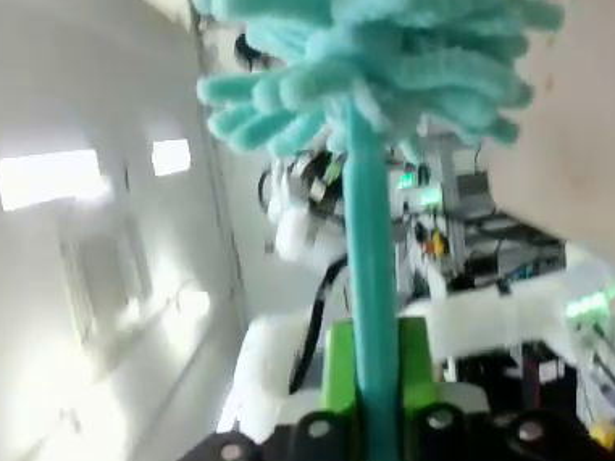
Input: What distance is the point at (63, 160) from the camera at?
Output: about 2.94 m
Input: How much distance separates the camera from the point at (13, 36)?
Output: about 2.54 m
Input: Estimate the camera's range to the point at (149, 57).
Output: about 4.55 m
